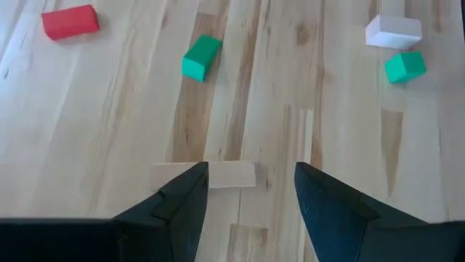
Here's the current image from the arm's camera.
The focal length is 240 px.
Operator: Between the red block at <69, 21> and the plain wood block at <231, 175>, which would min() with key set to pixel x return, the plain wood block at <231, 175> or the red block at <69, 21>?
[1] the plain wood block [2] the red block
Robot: [2]
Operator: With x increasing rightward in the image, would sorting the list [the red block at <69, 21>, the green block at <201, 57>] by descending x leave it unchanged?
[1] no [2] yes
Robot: [1]
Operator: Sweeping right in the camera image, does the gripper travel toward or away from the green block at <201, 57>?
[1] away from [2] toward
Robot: [1]
